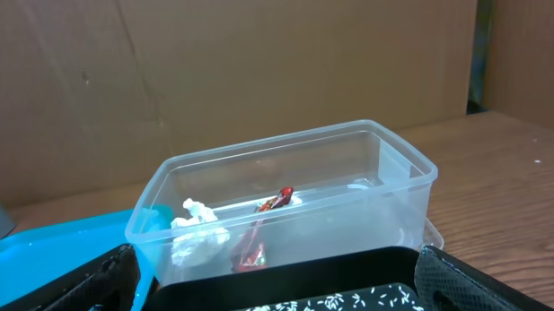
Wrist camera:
At what distance from the camera does point x=512, y=121 appear (inches)?
approximately 23.2 inches

closest to cam between point x=83, y=52 and point x=21, y=254?
point x=21, y=254

depth check: point x=447, y=290 beyond point x=427, y=197?
no

